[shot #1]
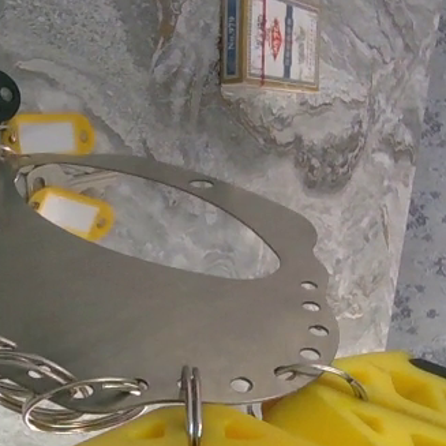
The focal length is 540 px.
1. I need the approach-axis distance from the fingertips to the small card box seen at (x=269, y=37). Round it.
Around 11 inches forward.
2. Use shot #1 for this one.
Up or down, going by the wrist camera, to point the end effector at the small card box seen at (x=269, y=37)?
Move the hand up.
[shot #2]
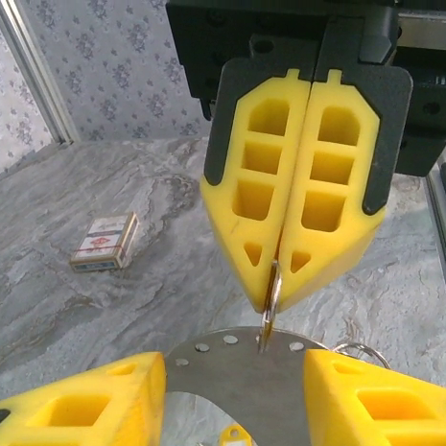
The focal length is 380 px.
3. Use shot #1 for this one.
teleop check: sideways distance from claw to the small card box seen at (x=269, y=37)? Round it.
2 inches to the right or so.
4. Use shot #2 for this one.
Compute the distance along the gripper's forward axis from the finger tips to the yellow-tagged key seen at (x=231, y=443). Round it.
4 inches in the pointing direction.
